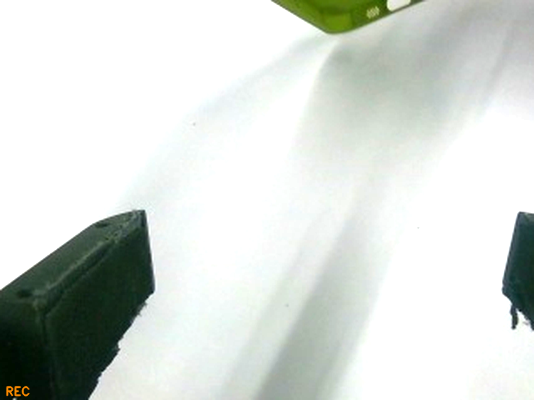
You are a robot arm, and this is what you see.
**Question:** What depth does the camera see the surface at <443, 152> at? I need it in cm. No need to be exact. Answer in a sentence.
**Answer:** The photo places the surface at <443, 152> at a depth of 18cm.

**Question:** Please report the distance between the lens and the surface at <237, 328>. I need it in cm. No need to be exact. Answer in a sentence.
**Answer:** The depth of the surface at <237, 328> is 16cm.

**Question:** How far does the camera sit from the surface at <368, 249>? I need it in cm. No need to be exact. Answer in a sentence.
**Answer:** The estimated depth of the surface at <368, 249> from the camera is 17cm.

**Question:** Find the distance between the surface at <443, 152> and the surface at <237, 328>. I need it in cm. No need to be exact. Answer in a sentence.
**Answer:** The vector from the surface at <443, 152> to the surface at <237, 328> has a length of 14cm.

